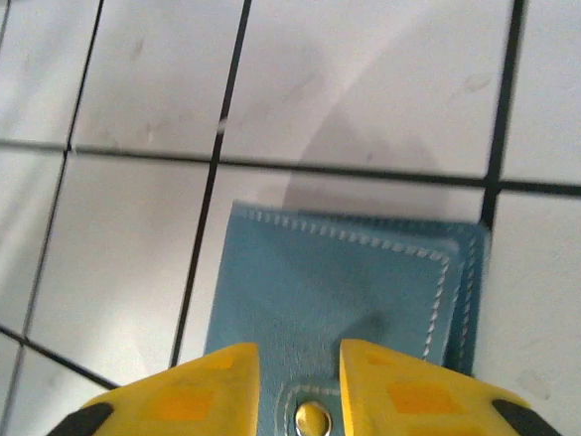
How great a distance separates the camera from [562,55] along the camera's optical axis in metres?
0.11

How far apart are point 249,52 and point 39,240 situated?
0.482 ft

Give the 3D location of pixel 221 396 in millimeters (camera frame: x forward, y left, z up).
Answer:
(66, 12, -30)

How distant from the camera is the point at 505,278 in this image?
104mm

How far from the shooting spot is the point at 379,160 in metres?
0.12

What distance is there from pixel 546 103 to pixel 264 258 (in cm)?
9.0

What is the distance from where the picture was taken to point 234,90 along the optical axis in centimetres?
15.7

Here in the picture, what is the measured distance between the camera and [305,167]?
0.14 m

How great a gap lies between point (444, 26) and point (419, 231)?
6.6 centimetres

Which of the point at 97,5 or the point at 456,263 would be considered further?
the point at 97,5

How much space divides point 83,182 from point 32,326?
7.8 cm

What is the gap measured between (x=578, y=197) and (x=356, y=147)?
0.206 feet

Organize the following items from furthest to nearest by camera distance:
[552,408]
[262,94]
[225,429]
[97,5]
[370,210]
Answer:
[97,5] > [262,94] > [370,210] > [552,408] > [225,429]

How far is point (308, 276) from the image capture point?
0.11 metres

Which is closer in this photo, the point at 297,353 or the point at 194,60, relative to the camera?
the point at 297,353

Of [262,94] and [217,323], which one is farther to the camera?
[262,94]

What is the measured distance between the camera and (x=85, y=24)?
212 millimetres

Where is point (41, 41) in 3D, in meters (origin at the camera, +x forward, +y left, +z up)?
(0.231, 0.149, 0.105)

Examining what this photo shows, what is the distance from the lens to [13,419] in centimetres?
19.2

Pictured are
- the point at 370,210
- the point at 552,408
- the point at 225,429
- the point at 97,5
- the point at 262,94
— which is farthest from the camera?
the point at 97,5

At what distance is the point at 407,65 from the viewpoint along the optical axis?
126mm

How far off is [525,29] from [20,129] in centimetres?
25.4

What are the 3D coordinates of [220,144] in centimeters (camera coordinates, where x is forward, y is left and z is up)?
(15.6, 2.8, 2.9)
